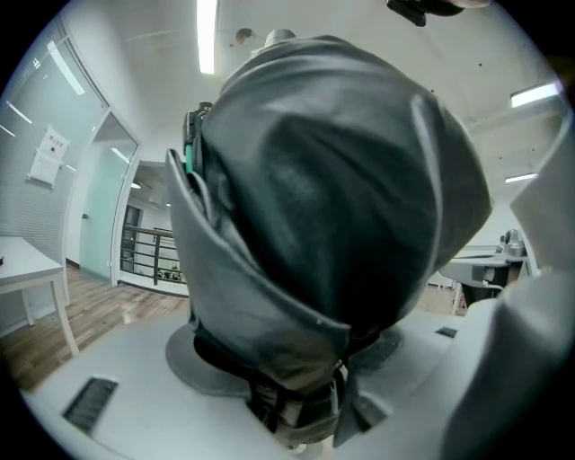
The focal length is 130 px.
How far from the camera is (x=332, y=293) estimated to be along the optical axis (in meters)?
0.079

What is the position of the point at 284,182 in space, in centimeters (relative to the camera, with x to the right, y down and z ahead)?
(-0.2, -2.8, 7.8)

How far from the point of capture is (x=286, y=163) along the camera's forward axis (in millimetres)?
76

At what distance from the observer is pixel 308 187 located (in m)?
0.074

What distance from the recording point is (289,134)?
0.070m

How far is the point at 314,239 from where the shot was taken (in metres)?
0.076

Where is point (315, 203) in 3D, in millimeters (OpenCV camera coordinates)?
(16, -15, 74)

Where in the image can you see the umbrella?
(323, 197)

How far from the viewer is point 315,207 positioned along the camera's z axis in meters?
0.074

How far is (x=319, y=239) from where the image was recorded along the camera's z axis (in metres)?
0.076

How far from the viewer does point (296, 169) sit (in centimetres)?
7.5
